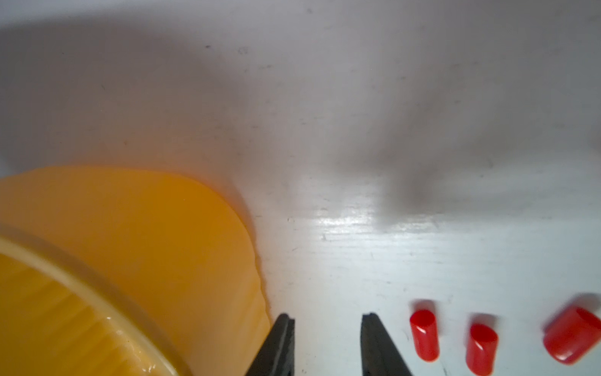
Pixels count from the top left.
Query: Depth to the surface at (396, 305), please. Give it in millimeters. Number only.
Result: 126
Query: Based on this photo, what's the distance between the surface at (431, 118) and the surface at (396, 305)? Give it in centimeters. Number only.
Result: 8.8
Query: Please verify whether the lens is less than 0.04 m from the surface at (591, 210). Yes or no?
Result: no
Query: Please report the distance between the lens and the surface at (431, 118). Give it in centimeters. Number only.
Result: 8.5
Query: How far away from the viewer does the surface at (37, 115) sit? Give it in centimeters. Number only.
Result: 14.8
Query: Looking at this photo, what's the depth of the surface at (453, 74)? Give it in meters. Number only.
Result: 0.078
